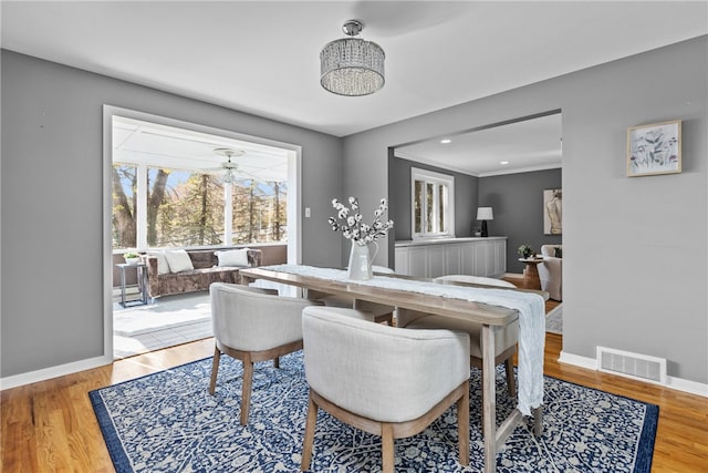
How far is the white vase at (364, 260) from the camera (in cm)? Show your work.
Edges: (365, 243), (359, 280)
Physical span ≈ 25.2 cm
Span in pixels = √((365 − 359)² + (280 − 243)²) = 37 px
Focal length ≈ 350 px
Distance = focal length × physical span ÷ span in pixels = 350 × 25.2 ÷ 37 = 238.4 cm
